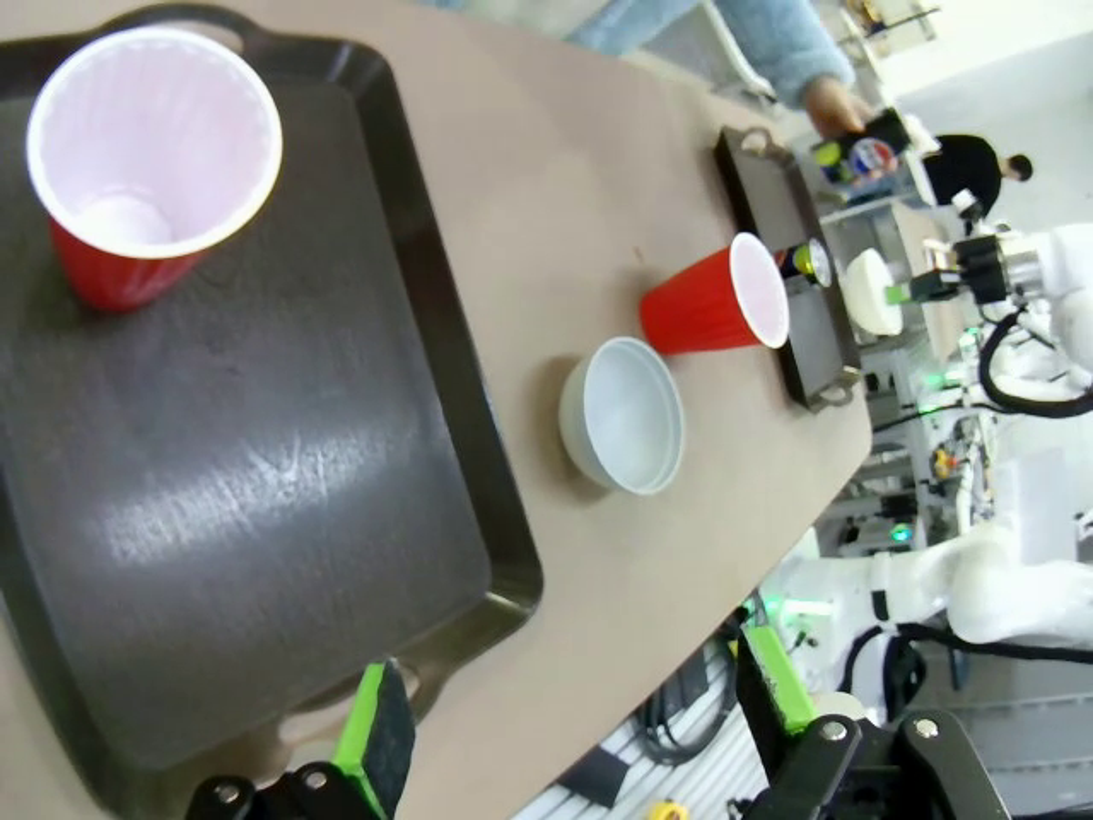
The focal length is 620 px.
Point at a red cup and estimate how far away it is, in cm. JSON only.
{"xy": [726, 303], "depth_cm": 45.0}
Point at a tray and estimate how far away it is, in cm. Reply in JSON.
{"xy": [260, 499], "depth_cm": 29.6}
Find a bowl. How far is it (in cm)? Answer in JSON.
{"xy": [620, 414], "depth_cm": 47.4}
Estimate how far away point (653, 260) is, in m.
0.56
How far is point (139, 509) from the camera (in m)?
0.25
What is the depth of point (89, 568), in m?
0.23
